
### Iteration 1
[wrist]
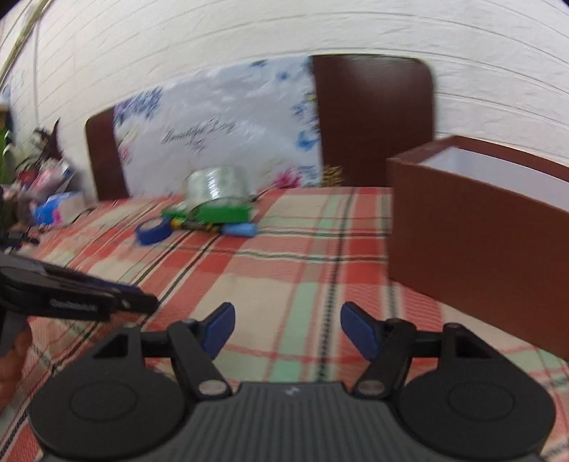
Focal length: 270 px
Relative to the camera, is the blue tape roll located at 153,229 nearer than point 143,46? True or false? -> true
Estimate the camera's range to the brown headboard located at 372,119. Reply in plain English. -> 0.397 meters or so.

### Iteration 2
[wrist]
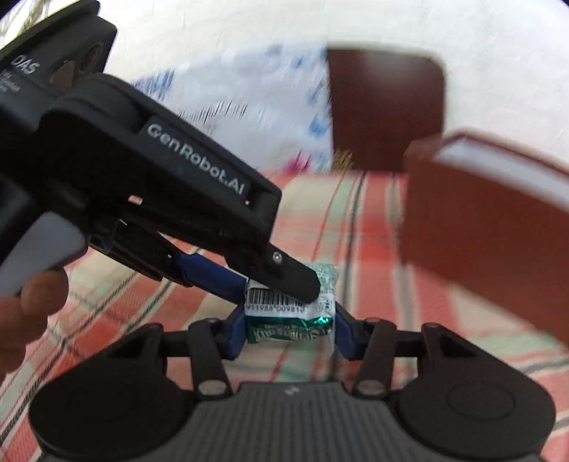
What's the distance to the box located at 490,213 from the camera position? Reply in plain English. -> It's 0.141 meters away.
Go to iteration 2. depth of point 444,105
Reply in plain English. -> 0.362 meters or so.
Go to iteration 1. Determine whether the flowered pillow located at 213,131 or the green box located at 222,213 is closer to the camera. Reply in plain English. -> The green box sits closer.
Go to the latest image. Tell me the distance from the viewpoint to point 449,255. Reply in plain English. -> It's roughly 0.181 meters from the lens.
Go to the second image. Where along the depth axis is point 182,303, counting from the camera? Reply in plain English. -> Approximately 0.195 meters.
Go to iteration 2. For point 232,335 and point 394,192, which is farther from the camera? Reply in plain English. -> My answer is point 394,192.
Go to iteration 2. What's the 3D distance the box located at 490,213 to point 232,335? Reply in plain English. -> About 0.173 meters apart.
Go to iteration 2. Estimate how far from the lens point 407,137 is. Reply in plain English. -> Roughly 0.407 meters.
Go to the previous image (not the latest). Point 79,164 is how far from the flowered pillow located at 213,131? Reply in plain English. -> Close to 0.519 meters.
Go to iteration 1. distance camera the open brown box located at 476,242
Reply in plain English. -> It's roughly 0.137 meters from the lens.
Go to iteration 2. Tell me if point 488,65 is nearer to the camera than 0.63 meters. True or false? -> true
